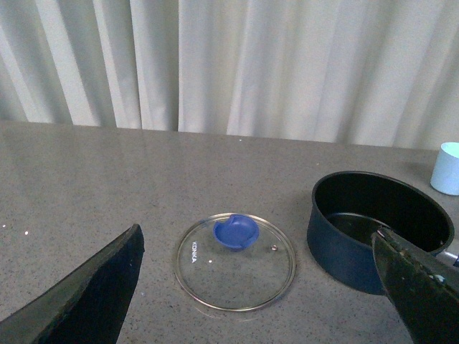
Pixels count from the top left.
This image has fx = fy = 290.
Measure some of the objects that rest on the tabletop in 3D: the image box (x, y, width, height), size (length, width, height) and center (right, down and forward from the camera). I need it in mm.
1. glass pot lid: [174, 213, 121, 98], [163, 157, 55], [8, 96, 387] mm

